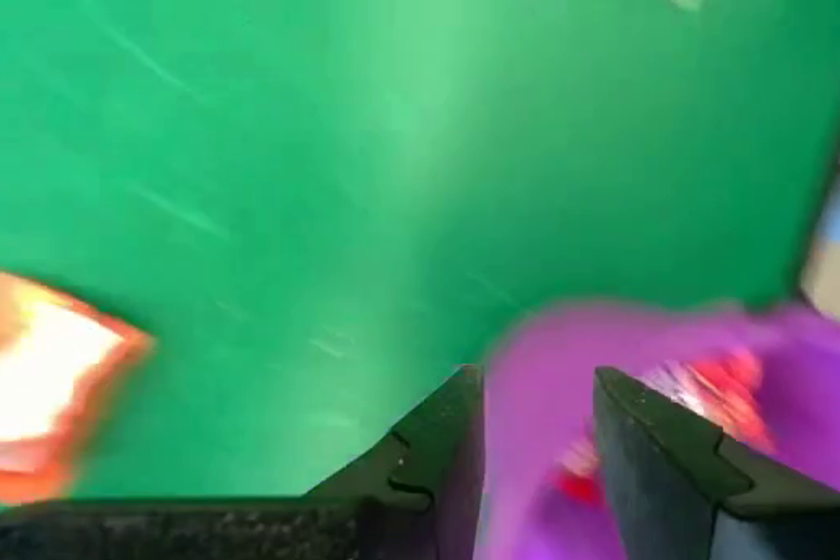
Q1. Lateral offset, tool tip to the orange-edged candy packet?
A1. The lateral offset of the orange-edged candy packet from the gripper fingertips is 7.2 inches left.

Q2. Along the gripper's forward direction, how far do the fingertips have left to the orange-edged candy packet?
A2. Ignoring sideways offset, the orange-edged candy packet is ahead of the fingertips along the gripper's pointing direction by 3.4 inches.

